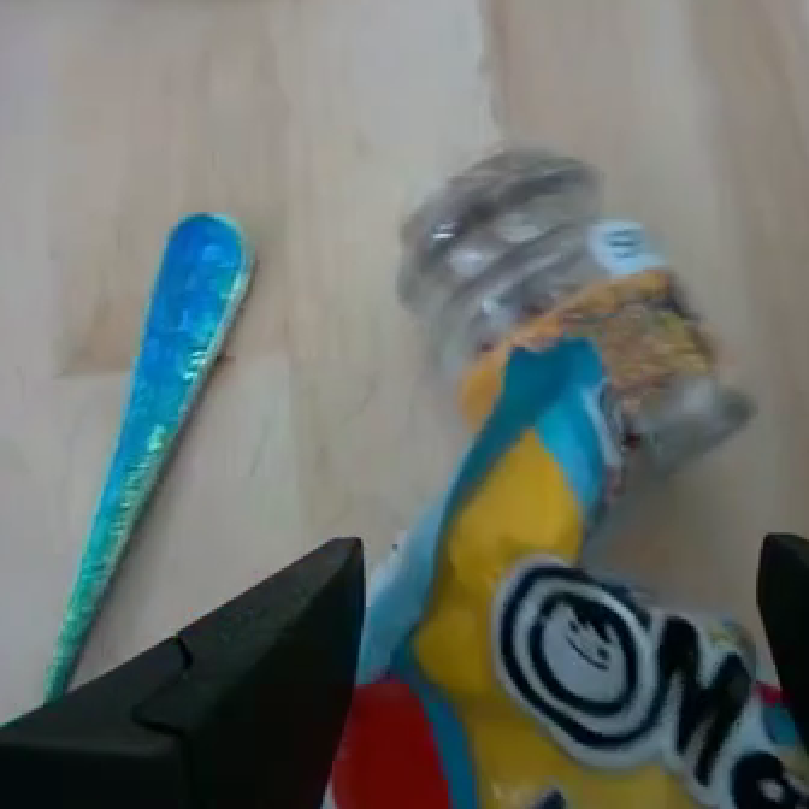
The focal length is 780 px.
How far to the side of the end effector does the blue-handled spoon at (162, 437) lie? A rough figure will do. left 7 centimeters
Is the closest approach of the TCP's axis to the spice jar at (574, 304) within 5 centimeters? yes
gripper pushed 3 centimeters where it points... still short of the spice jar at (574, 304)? no
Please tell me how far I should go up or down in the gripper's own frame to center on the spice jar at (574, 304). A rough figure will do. up 3 centimeters
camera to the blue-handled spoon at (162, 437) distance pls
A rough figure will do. 14 centimeters
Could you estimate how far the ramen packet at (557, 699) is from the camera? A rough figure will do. 9 centimeters
